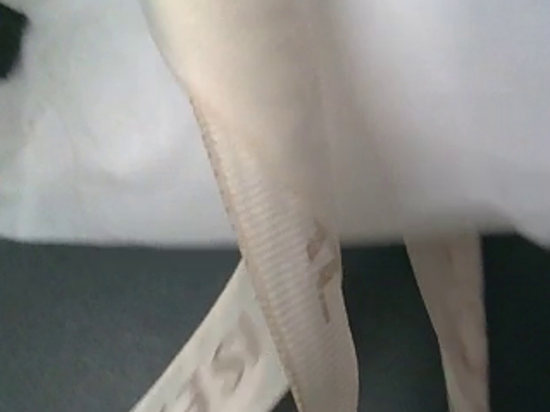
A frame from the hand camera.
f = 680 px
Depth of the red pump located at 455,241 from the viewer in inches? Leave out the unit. Not found
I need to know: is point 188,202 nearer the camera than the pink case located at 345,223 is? No pink case in view
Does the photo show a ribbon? Yes
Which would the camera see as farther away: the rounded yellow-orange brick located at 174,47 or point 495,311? Not in the image
